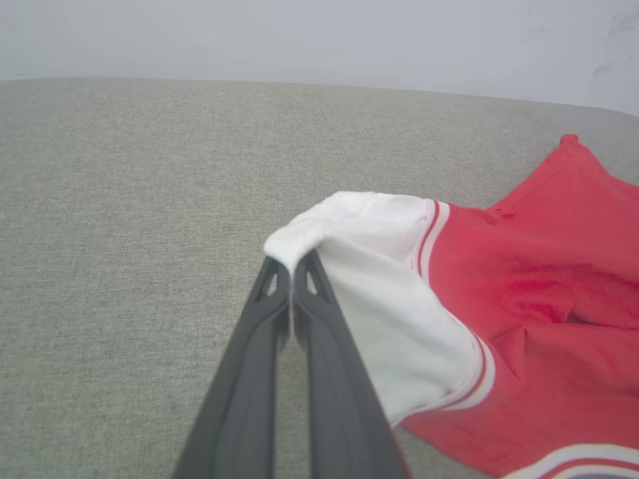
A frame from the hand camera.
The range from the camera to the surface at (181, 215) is 22.5 cm.
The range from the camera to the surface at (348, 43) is 54.8 cm.
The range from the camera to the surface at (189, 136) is 29.1 cm.
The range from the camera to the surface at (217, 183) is 25.1 cm.
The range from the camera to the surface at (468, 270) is 21.8 cm.
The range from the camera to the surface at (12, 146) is 25.4 cm.
